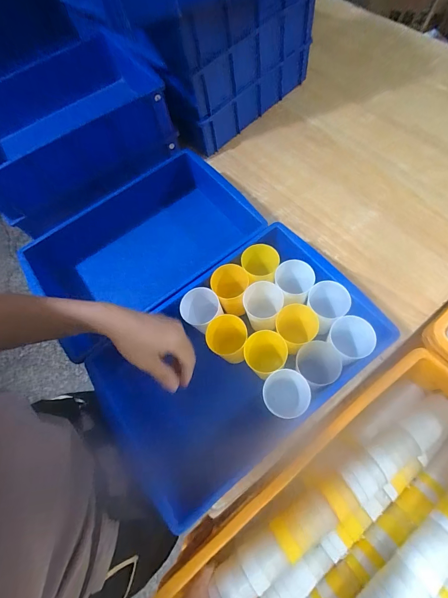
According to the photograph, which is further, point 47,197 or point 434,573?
point 47,197

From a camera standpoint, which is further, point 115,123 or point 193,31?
point 115,123

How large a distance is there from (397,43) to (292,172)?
80.8 cm

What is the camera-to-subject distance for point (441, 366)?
0.518m

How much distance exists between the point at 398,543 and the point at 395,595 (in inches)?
2.69

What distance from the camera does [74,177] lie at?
2.055ft

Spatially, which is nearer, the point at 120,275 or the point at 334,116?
the point at 120,275

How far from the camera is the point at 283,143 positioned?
0.770 metres

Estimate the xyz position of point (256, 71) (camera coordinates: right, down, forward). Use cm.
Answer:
(8.2, -57.3, 72.7)

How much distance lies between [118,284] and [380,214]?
23.40 inches

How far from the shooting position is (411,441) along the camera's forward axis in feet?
1.711

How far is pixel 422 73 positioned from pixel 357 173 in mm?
590

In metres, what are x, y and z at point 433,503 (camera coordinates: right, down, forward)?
(0.358, 0.347, 0.512)

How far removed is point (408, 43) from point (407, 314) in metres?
1.082

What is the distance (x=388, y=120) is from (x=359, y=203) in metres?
0.338

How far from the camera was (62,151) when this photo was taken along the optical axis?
0.606 m

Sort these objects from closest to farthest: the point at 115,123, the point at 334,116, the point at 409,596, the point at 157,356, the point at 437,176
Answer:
1. the point at 157,356
2. the point at 409,596
3. the point at 115,123
4. the point at 437,176
5. the point at 334,116

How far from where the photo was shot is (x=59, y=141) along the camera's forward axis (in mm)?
599

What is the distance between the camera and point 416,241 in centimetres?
62.2

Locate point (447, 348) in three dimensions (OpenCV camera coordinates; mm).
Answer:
(390, 85, 512)

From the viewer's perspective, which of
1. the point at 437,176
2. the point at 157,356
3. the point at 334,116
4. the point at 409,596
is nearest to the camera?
the point at 157,356

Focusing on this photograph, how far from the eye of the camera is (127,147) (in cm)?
62.7

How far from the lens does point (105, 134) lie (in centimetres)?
61.5
